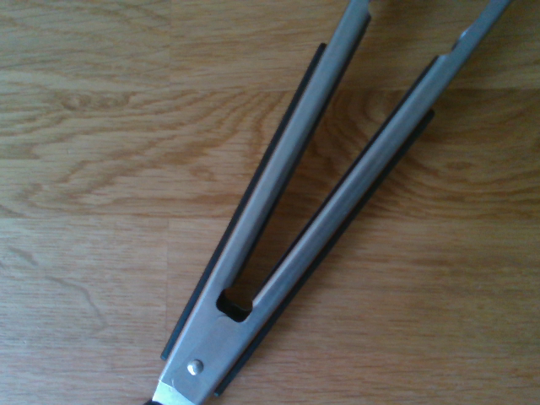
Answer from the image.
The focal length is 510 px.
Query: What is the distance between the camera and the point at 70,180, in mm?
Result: around 228 mm
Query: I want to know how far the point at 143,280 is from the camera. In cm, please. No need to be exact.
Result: around 23 cm
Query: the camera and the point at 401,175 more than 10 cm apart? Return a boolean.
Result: true
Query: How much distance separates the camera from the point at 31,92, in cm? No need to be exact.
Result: around 23 cm
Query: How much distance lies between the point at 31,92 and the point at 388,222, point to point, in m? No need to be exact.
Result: around 0.17 m
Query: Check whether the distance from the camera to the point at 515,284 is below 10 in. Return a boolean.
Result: true
